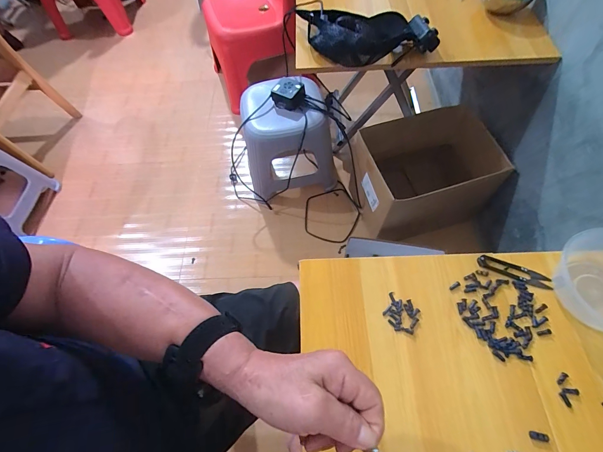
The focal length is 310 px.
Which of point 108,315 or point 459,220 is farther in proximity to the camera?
point 459,220

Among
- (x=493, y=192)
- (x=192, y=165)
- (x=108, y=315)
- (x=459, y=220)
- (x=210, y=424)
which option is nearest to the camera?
(x=108, y=315)

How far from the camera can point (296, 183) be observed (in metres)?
1.114

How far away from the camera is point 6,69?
4.192 ft

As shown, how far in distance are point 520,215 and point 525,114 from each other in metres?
0.284

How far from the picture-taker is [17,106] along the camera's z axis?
59.10 inches

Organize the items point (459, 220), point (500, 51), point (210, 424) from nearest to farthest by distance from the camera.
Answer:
point (210, 424) < point (500, 51) < point (459, 220)

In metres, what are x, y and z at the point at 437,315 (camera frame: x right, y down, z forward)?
(0.191, 0.125, 0.429)

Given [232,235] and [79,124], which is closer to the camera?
[232,235]

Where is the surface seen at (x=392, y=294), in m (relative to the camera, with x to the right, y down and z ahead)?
(0.134, 0.100, 0.449)

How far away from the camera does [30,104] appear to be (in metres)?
1.484

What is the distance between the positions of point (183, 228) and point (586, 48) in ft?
3.972

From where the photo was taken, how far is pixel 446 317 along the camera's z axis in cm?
42.8

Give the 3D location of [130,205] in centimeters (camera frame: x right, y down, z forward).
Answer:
(-69.1, -8.1, 123.6)

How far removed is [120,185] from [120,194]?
0.161 feet

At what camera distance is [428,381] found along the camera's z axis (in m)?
0.394

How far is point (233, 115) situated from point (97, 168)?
65.1cm

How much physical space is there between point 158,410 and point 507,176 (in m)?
0.983

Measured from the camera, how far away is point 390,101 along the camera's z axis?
1303mm

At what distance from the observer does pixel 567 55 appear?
2.239 ft

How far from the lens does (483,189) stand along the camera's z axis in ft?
2.971

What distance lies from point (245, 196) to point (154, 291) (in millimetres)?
910

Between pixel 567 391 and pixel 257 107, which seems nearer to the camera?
pixel 567 391
